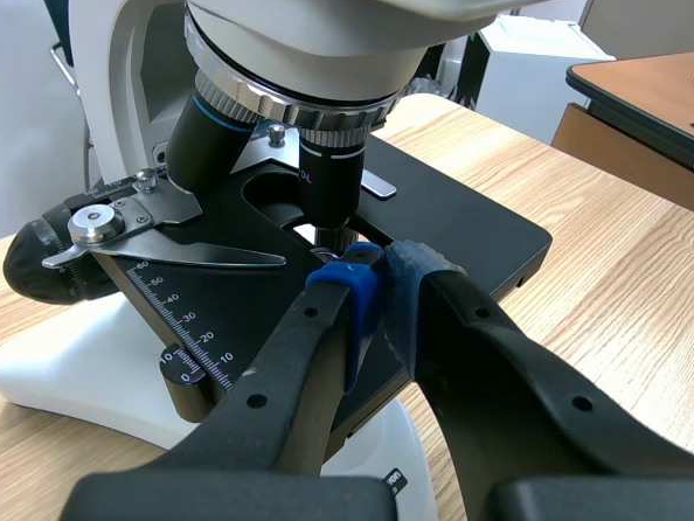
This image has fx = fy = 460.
In terms of distance to the camera, between the point at <459, 143> and the point at <283, 372> the larger belongs to the point at <459, 143>.
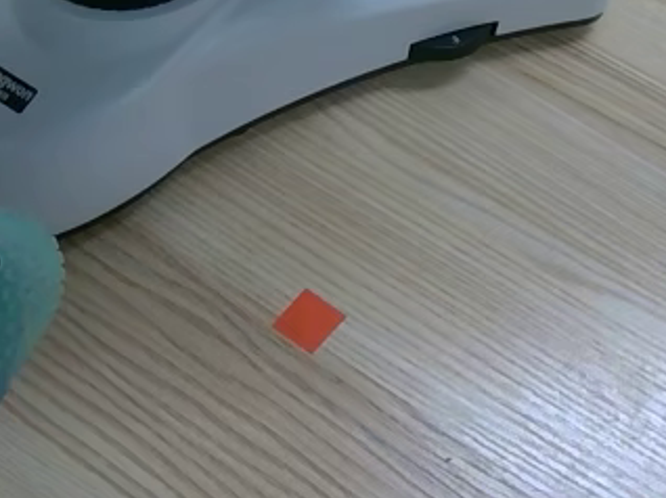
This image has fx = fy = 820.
In terms of distance to the camera, between the point at <311, 459> and the point at <191, 168> the larger belongs to the point at <191, 168>.
